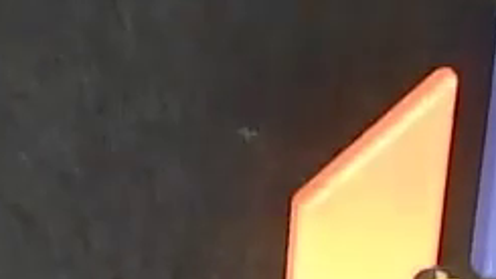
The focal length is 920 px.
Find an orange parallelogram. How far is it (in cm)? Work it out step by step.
Position in the image: (369, 215)
Opposite edges: (288, 253), (421, 268)
Size in pixels = √((421 - 288)² + (268 - 253)²) = 134 px
Real size ≈ 2.4 cm
Distance from the camera = focal length × real size / size in pixels = 920 × 2.4 / 134 = 16.5 cm
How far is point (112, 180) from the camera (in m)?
0.16
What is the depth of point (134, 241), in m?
0.17
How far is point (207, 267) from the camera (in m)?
0.17
